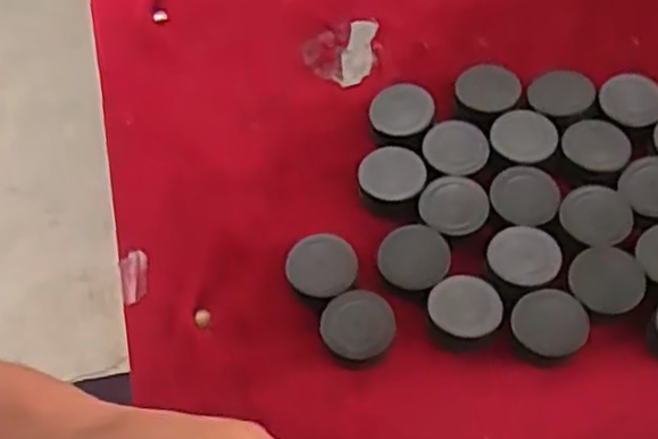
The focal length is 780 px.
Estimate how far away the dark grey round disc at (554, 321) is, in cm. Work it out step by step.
Edge pixels: (509, 325), (590, 325)
Actual size ≈ 3.5 cm
Size in the image = 590 - 509 = 81 px
Distance from the camera = focal length × actual size / size in the image = 780 × 3.5 / 81 = 33.7 cm
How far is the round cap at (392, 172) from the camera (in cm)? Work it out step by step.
Edge pixels: (357, 175), (427, 175)
Actual size ≈ 3.4 cm
Size in the image = 427 - 357 = 70 px
Distance from the camera = focal length × actual size / size in the image = 780 × 3.4 / 70 = 37.9 cm
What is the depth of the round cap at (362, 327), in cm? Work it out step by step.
Edge pixels: (318, 326), (397, 326)
Actual size ≈ 3.5 cm
Size in the image = 397 - 318 = 79 px
Distance from the camera = focal length × actual size / size in the image = 780 × 3.5 / 79 = 34.6 cm
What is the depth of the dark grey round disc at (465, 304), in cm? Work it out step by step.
Edge pixels: (426, 307), (504, 307)
Actual size ≈ 3.5 cm
Size in the image = 504 - 426 = 78 px
Distance from the camera = focal length × actual size / size in the image = 780 × 3.5 / 78 = 35.0 cm
